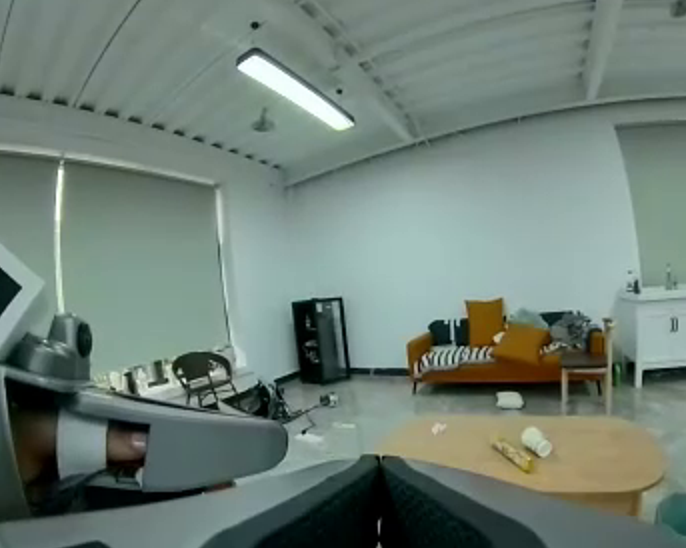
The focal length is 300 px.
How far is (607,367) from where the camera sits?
55.07 inches

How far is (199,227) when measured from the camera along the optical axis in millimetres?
3271

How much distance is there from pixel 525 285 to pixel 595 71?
205.6cm

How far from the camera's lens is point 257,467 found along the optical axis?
5.04 inches

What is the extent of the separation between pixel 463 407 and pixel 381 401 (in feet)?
2.542

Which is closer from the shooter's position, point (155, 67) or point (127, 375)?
point (155, 67)

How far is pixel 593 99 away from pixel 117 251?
15.141 feet

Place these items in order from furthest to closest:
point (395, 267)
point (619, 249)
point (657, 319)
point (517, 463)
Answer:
point (395, 267) → point (619, 249) → point (657, 319) → point (517, 463)

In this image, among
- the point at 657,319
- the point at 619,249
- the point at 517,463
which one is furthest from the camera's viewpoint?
the point at 619,249

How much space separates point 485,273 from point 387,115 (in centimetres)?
182.3

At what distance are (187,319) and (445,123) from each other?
3404 millimetres

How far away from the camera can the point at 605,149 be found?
2.251 metres

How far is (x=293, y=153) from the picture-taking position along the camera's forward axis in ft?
12.233

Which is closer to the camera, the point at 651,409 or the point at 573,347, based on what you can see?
the point at 651,409

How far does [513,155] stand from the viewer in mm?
2754

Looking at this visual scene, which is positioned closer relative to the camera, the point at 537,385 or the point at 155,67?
the point at 155,67

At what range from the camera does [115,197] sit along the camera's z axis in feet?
8.250

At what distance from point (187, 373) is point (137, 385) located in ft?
1.549

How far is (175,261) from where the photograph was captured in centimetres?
298.2

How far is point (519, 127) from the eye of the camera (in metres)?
2.715

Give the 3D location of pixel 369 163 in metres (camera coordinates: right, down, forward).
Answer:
(0.298, -1.364, 3.626)

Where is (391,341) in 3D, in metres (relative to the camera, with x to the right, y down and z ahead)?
(0.555, 0.782, 3.423)

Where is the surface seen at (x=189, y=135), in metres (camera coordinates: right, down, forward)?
(-1.615, -1.464, 2.945)
